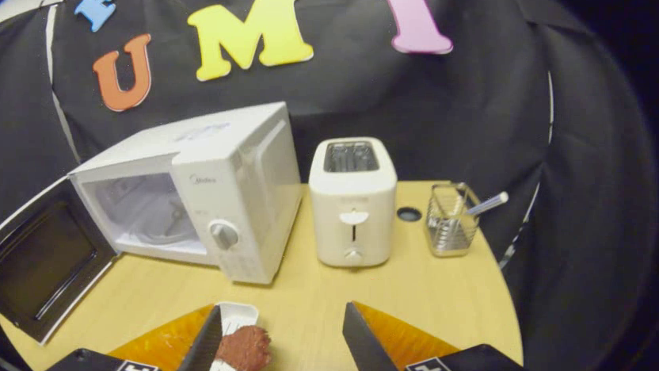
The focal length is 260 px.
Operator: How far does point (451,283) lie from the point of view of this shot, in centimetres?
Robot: 35.4 centimetres
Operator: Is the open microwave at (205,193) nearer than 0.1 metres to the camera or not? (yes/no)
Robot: no
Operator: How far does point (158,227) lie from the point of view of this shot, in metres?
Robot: 0.447 metres
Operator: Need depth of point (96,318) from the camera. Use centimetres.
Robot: 24.6 centimetres
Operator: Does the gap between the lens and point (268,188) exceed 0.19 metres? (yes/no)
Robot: yes
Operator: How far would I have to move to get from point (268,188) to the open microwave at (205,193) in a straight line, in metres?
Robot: 0.113 metres
